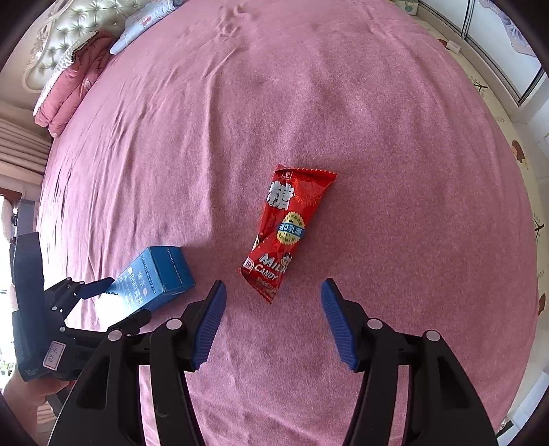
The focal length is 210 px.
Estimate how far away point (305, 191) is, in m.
0.157
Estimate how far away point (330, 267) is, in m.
0.160
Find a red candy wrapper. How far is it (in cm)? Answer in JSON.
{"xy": [296, 191], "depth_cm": 15.7}
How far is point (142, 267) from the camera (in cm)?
17.0
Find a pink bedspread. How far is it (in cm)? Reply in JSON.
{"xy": [422, 231], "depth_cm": 13.9}
